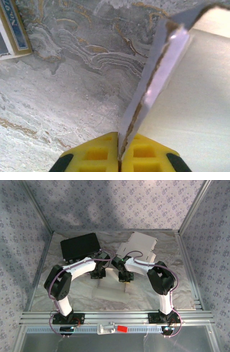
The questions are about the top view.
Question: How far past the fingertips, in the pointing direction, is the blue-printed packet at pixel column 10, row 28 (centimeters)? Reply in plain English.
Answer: Measured along the approach axis, the fingertips are short of the blue-printed packet at pixel column 10, row 28 by 3.2 centimeters.

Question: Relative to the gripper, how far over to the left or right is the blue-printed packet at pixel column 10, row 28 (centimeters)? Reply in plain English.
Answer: The off-center distance of the blue-printed packet at pixel column 10, row 28 from the gripper centerline is 7.3 centimeters left.

